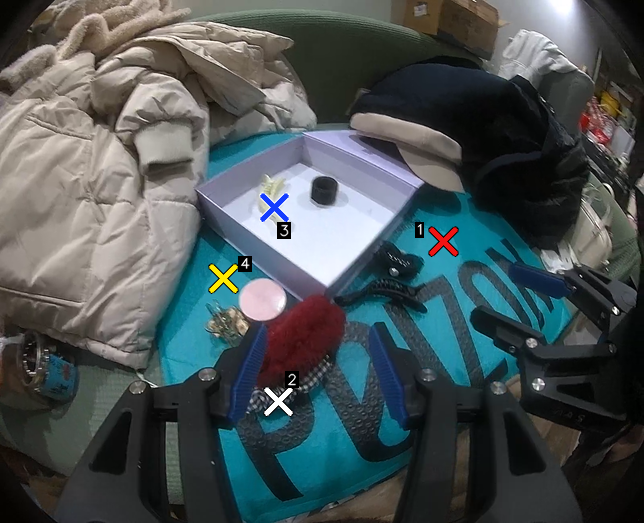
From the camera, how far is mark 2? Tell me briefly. Depth: 18.6 centimetres.
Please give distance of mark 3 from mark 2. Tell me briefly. About 24.9 centimetres.
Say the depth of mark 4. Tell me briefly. The camera is 29.1 centimetres from mark 4.
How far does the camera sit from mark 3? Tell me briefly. 33.9 centimetres, roughly.
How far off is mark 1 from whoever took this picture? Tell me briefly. About 36.1 centimetres from the camera.
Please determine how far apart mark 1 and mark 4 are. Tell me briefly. My estimate is 32.9 centimetres.
